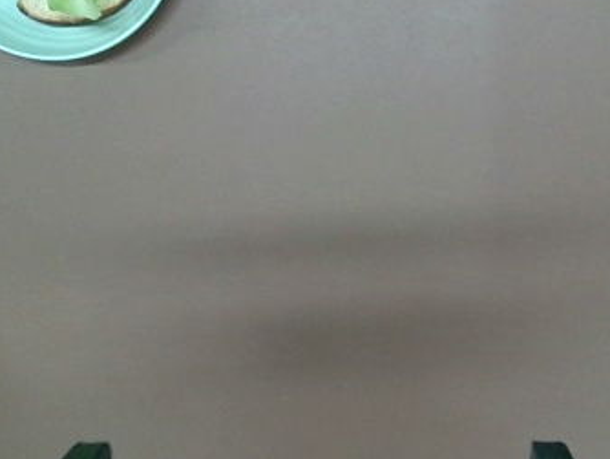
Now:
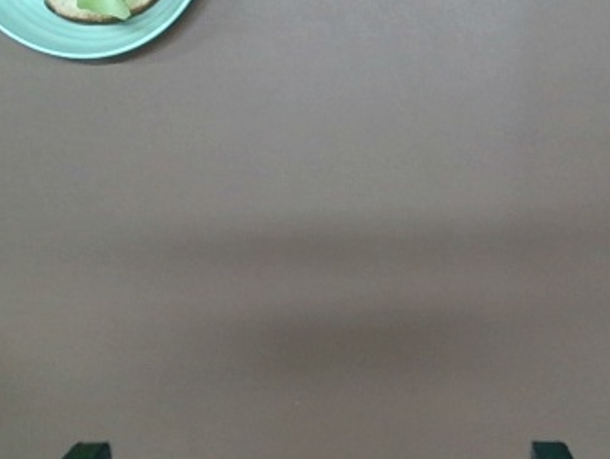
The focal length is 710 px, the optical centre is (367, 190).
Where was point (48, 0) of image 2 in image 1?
[20, 3]
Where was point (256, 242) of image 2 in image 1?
[238, 239]
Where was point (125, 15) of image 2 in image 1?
[96, 16]
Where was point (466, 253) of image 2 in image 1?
[448, 243]
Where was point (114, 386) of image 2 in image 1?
[101, 387]
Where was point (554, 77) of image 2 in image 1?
[530, 64]
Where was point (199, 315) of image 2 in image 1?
[184, 313]
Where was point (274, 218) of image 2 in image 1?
[255, 214]
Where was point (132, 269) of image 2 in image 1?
[115, 270]
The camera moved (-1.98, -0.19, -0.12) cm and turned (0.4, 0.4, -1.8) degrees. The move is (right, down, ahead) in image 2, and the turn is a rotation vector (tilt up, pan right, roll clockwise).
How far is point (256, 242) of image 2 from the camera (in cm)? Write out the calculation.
Match in image 1: (238, 239)
Lens distortion: small
With the camera's turn undone = (238, 239) rotated by (-0.4, -0.4, 1.8) degrees = (231, 240)
Disparity in x = 231 - 256 = -25 px
Pixels from centre = 231 - 367 = -136 px
Depth = (focal length × move right - pixels from centre × move ahead) / disparity = (710 × (-1.98) - (-136) × (-0.12)) / (-25) = (-1405.8 - 16.32) / (-25) = -1422.12 / (-25) = 56.9 cm
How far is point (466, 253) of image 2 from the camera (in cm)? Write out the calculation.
Match in image 1: (448, 243)
Lens distortion: small
With the camera's turn undone = (448, 243) rotated by (-0.4, -0.4, 1.8) degrees = (441, 250)
Disparity in x = 441 - 466 = -25 px
Pixels from centre = 441 - 367 = 74 px
Depth = (focal length × move right - pixels from centre × move ahead) / disparity = (710 × (-1.98) - 74 × (-0.12)) / (-25) = (-1405.8 - (-8.88)) / (-25) = -1396.92 / (-25) = 55.9 cm
